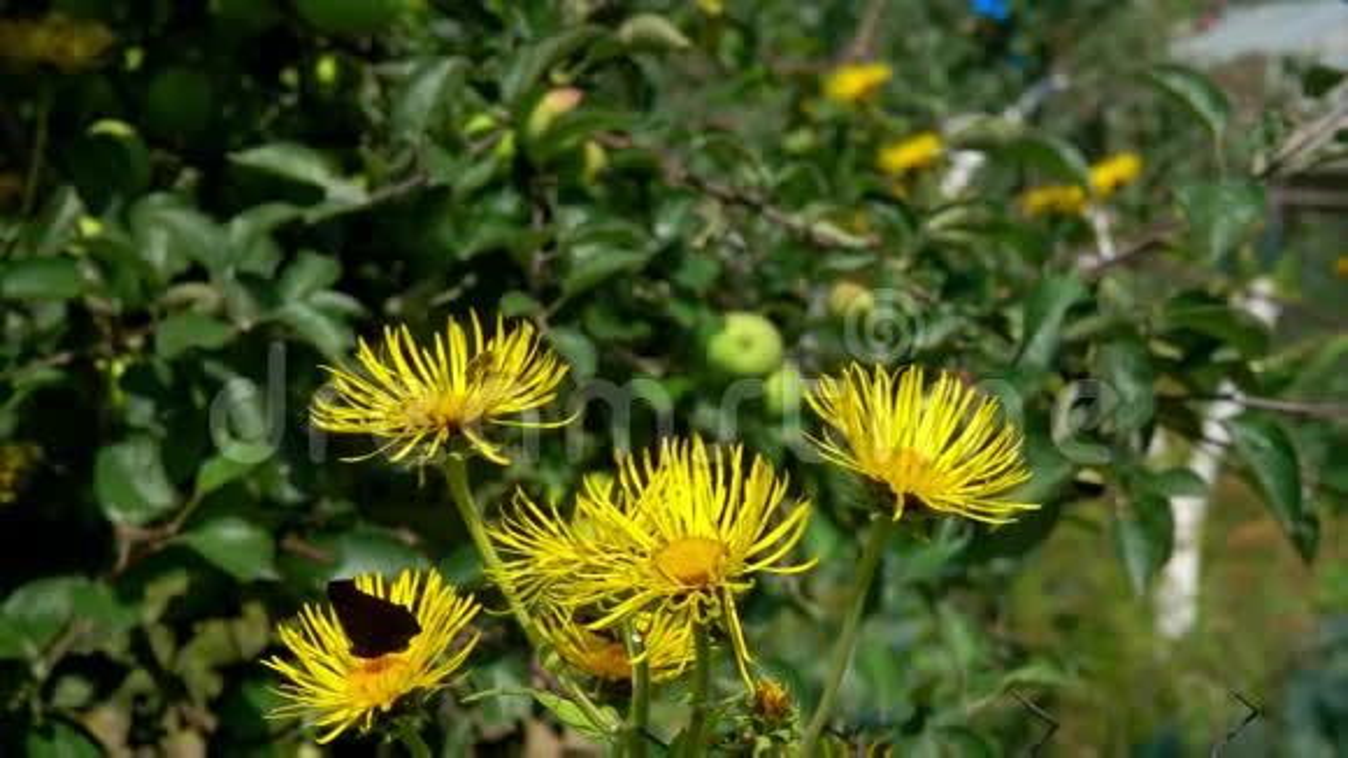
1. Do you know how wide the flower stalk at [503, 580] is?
0.5 cm
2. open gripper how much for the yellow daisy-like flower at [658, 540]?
8.7 cm
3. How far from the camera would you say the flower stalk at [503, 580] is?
83.3 cm
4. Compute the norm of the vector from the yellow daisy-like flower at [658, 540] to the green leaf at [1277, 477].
61.6 cm
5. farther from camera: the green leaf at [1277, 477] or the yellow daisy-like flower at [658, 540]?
the green leaf
